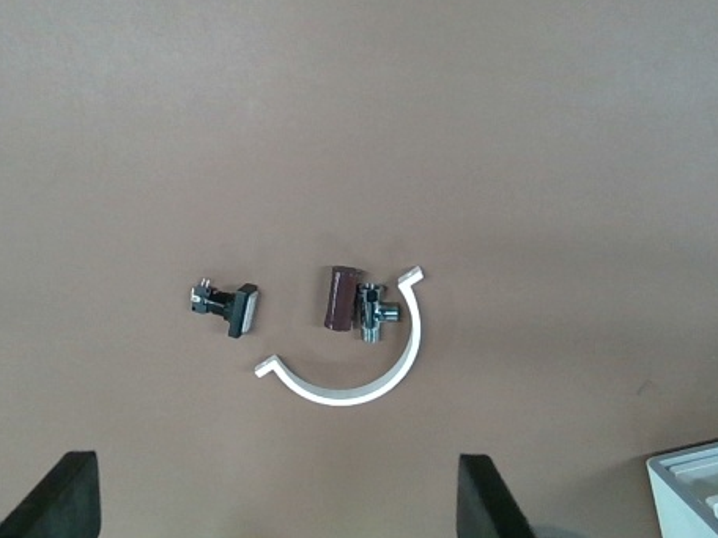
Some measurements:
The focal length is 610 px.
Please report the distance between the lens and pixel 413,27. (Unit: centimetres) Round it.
57 centimetres
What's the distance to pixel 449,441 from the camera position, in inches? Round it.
26 inches
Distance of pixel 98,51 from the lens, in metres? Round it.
0.57 metres
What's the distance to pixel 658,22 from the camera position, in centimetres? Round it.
58 centimetres
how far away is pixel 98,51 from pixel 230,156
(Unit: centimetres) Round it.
16 centimetres
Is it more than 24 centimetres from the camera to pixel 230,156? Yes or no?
yes
